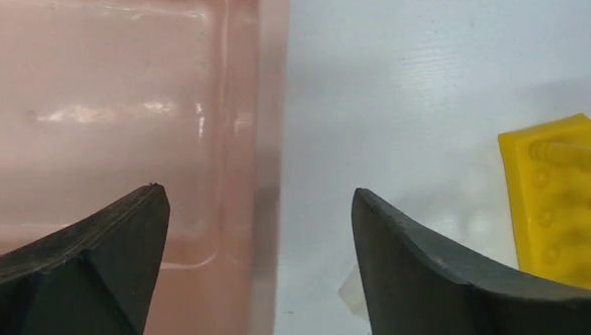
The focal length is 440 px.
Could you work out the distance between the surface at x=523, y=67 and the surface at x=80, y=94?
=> ~33.3 cm
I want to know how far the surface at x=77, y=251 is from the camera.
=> ~8.6 cm
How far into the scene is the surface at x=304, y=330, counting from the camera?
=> ~34.0 cm
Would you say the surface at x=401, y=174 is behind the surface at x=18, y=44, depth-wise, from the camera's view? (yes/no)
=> yes
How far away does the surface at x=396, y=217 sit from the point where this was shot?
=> ~11.2 cm
